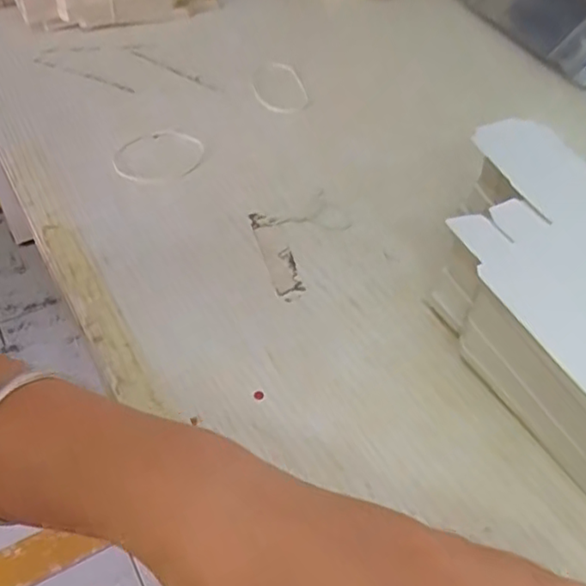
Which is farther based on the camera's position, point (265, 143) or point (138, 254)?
point (265, 143)

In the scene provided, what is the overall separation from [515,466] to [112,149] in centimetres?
31.6

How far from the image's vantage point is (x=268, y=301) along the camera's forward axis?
13.19 inches

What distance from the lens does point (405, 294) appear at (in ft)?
1.138

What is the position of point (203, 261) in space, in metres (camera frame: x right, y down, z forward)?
(-0.050, -0.017, 0.349)

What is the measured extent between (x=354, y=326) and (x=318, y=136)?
169 millimetres

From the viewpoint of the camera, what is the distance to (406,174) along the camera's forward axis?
1.361ft

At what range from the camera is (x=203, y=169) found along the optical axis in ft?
1.342

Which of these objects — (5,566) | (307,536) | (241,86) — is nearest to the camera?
(307,536)

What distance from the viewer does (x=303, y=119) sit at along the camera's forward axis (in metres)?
0.455

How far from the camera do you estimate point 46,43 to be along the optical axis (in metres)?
0.530

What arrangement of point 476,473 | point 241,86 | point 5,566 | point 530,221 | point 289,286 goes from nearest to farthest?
point 476,473 < point 530,221 < point 289,286 < point 241,86 < point 5,566

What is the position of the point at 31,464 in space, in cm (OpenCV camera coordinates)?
(-8.6, 5.7, 20.7)

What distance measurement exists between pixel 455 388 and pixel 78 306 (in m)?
0.197

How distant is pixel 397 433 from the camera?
11.21 inches

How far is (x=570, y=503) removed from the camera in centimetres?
26.3

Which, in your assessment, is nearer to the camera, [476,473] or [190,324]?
[476,473]

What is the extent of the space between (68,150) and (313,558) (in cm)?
32.3

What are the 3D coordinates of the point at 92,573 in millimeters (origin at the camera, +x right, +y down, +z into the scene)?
(-293, 410, 919)

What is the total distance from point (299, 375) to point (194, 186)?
0.155m

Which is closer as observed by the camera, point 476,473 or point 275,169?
point 476,473

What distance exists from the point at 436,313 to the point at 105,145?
246mm

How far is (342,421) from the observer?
0.289 m
